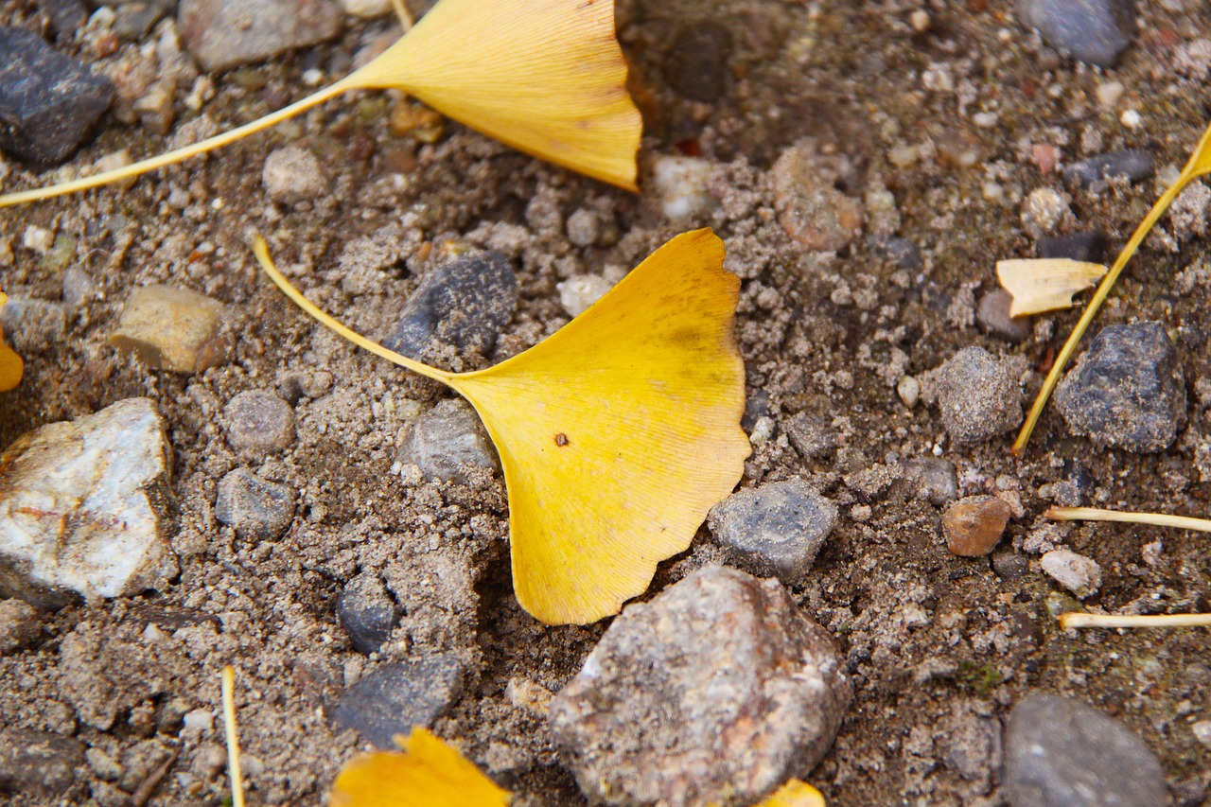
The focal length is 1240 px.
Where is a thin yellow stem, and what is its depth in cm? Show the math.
Pixel: (337, 324)
Endpoints: (252, 250), (455, 388)
Size in pixels = √((455 − 252)² + (388 − 250)²) = 245 px
Real size ≈ 3.9 cm
Depth = focal length × real size ÷ size in pixels = 1240 × 3.9 ÷ 245 = 19.7 cm
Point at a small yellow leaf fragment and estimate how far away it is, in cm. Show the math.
Pixel: (1045, 283)
Endpoints: (1002, 285), (1105, 274)
Size in pixels = √((1105 − 1002)² + (285 − 274)²) = 104 px
Real size ≈ 1.7 cm
Depth = focal length × real size ÷ size in pixels = 1240 × 1.7 ÷ 104 = 20.3 cm
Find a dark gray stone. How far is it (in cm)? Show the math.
Pixel: (1127, 389)
Endpoints: (1094, 441), (1163, 327)
Size in pixels = √((1163 − 1094)² + (441 − 327)²) = 133 px
Real size ≈ 2.0 cm
Depth = focal length × real size ÷ size in pixels = 1240 × 2.0 ÷ 133 = 18.6 cm
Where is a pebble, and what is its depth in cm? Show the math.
Pixel: (1077, 758)
Endpoints: (1006, 736), (1167, 788)
Size in pixels = √((1167 − 1006)² + (788 − 736)²) = 169 px
Real size ≈ 2.2 cm
Depth = focal length × real size ÷ size in pixels = 1240 × 2.2 ÷ 169 = 16.1 cm
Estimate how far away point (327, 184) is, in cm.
21.1
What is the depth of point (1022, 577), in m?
0.183
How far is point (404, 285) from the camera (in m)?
0.203
